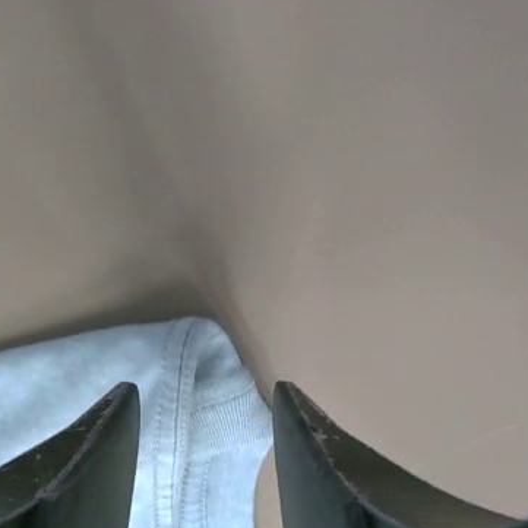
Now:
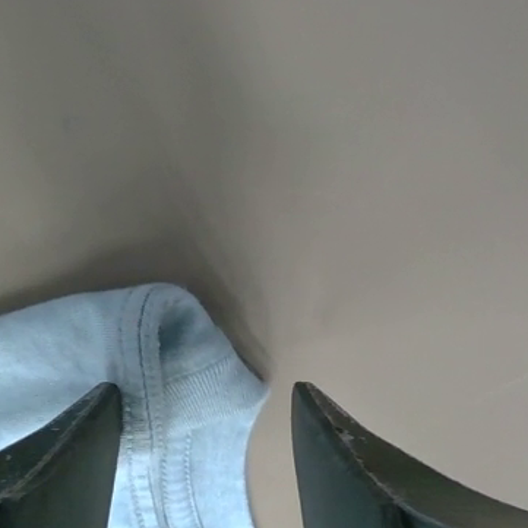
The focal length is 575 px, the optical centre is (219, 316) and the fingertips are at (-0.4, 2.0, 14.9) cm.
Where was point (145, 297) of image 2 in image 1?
[188, 329]
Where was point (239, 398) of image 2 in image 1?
[257, 429]
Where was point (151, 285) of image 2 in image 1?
[192, 319]
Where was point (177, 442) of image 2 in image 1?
[198, 466]
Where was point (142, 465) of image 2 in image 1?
[166, 486]
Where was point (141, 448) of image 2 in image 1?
[166, 467]
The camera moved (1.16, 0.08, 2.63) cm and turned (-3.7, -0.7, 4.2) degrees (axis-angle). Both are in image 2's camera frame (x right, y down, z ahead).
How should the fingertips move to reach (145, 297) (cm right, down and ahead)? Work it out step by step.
Match in image 1: (188, 329)
Lens distortion: small
Corrected for the turn = (188, 329) rotated by (3.7, 0.7, -4.2) degrees = (195, 294)
Disparity in x = 195 - 145 = 50 px
Pixels from centre = 195 - 219 = -24 px
Depth = (focal length × move right - pixels from centre × move ahead) / disparity = (575 × 1.16 - (-24) × 2.63) / 50 = (667 - (-63.12)) / 50 = 730.12 / 50 = 14.6 cm
Right of the camera = (x - centre x) × depth / focal length = (145 - 219) × 14.6 / 575 = -1.9 cm
Down from the camera = (y - centre y) × depth / focal length = (297 - 316) × 14.6 / 575 = -0.5 cm
Offset = (right, down, depth) - fingertips = (-1.9, -0.5, 14.6) - (-0.4, 2.0, 14.9) = (-1.5, -2.5, -0.3) cm
Between the fingers? no
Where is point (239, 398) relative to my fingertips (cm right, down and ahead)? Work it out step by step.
Match in image 1: (257, 429)
Lens distortion: small
Corrected for the turn = (257, 429) rotated by (3.7, 0.7, -4.2) degrees = (270, 388)
Disparity in x = 270 - 239 = 31 px
Pixels from centre = 270 - 219 = 51 px
Depth = (focal length × move right - pixels from centre × move ahead) / disparity = (575 × 1.16 - 51 × 2.63) / 31 = (667 - 134.13) / 31 = 532.87 / 31 = 17.2 cm
Right of the camera = (x - centre x) × depth / focal length = (239 - 219) × 17.2 / 575 = 0.6 cm
Down from the camera = (y - centre y) × depth / focal length = (398 - 316) × 17.2 / 575 = 2.5 cm
Offset = (right, down, depth) - fingertips = (0.6, 2.5, 17.2) - (-0.4, 2.0, 14.9) = (1.0, 0.5, 2.3) cm
Between the fingers? no
